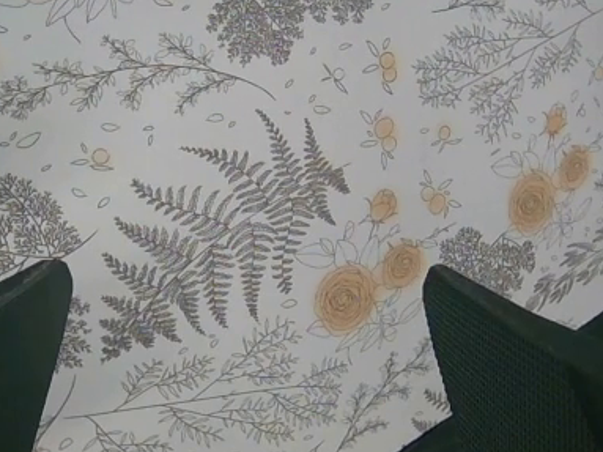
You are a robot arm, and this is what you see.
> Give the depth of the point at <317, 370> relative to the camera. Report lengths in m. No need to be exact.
About 0.36 m.
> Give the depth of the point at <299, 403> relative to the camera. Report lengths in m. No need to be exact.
About 0.36 m.
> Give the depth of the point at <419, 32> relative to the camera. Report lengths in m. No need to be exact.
About 0.35 m.
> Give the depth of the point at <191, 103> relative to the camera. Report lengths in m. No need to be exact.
About 0.29 m.
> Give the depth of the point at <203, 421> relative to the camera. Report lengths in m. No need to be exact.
About 0.33 m.
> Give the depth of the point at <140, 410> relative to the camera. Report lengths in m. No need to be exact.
About 0.31 m.
